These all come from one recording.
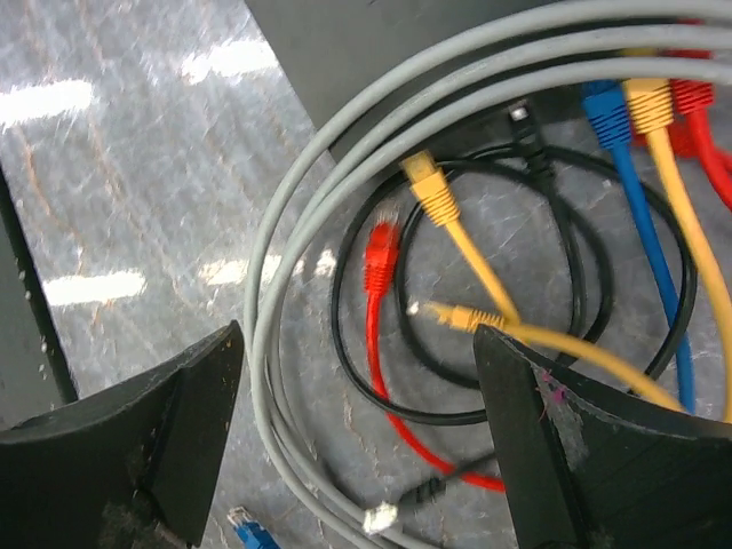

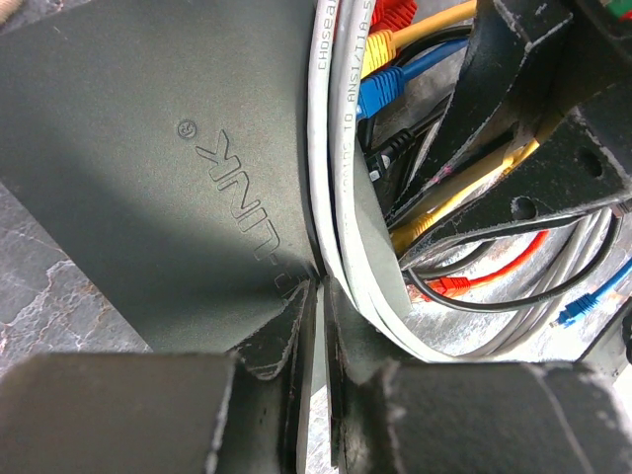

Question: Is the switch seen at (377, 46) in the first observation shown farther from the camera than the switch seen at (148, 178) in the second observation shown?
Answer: Yes

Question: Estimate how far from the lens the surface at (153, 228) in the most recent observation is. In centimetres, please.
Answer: About 12.0 centimetres

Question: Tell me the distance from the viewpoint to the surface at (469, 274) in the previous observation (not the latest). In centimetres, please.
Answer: About 21.5 centimetres

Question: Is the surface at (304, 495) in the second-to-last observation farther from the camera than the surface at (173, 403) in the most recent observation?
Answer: Yes

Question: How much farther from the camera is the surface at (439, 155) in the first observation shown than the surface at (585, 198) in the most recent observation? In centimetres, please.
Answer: 10.8 centimetres

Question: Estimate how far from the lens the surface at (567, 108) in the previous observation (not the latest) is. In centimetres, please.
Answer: About 19.0 centimetres

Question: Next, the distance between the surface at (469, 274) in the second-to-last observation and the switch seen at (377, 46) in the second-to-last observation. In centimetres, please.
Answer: About 10.8 centimetres

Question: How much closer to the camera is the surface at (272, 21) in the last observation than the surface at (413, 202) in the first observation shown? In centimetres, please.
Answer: 9.3 centimetres

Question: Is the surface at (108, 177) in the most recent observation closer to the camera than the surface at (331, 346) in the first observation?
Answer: Yes

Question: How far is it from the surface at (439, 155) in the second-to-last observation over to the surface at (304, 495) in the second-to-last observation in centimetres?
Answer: About 18.8 centimetres

